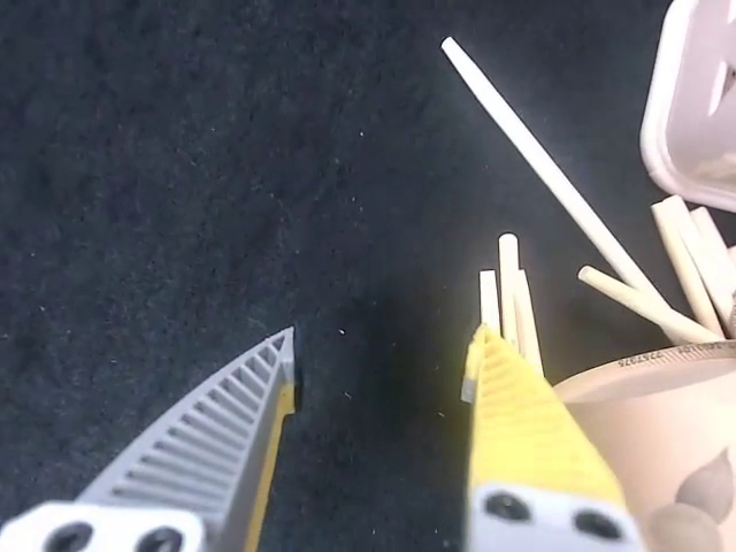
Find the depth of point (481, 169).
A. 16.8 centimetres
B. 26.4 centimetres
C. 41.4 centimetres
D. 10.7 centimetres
A.
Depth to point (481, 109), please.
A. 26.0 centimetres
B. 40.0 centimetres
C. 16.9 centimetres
C.
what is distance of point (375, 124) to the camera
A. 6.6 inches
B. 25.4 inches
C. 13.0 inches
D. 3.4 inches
A.
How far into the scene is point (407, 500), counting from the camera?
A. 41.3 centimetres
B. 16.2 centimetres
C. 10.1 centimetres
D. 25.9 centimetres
B.
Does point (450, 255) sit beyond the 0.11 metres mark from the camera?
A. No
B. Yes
B.
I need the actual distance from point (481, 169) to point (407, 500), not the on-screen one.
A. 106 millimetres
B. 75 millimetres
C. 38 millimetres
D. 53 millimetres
A.
